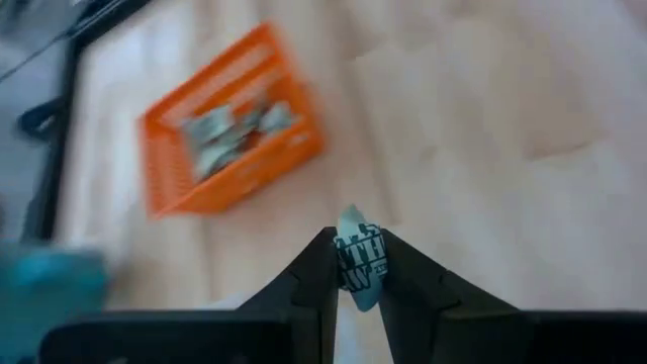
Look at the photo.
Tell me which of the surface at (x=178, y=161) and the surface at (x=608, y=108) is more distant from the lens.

That's the surface at (x=178, y=161).

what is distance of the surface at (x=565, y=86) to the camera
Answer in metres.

Close to 0.210m.

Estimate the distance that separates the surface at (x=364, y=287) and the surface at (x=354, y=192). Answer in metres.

Just about 0.162m.

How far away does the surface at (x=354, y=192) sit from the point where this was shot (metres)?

The camera is 0.249m from the surface at (x=354, y=192).

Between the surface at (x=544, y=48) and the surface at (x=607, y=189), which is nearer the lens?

The surface at (x=607, y=189) is nearer.

